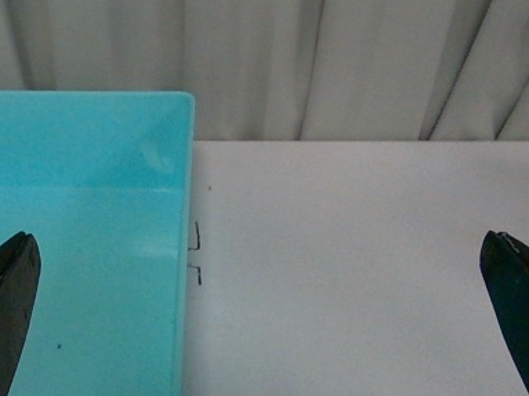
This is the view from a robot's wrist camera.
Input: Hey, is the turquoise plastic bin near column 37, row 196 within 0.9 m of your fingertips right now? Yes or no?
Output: yes
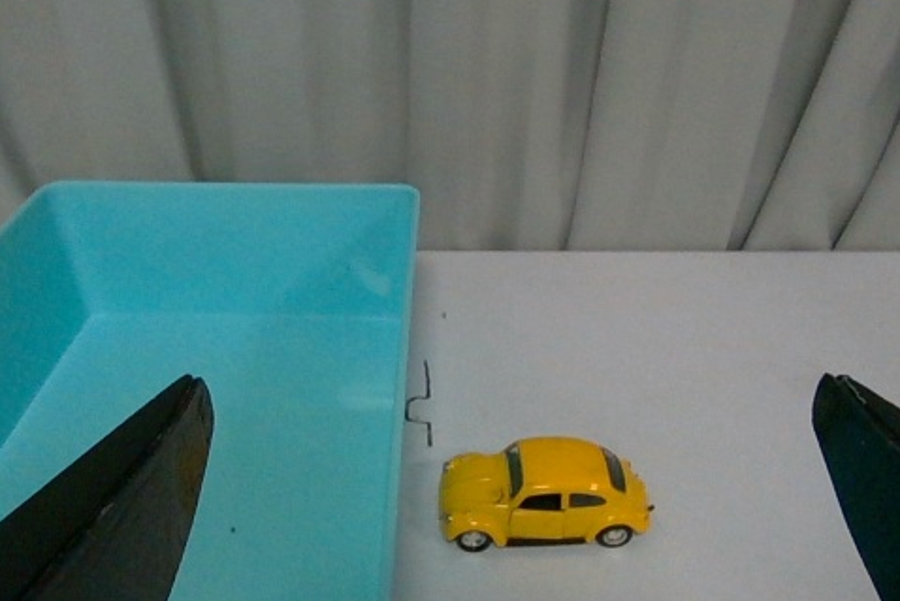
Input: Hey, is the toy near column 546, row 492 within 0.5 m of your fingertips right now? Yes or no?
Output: yes
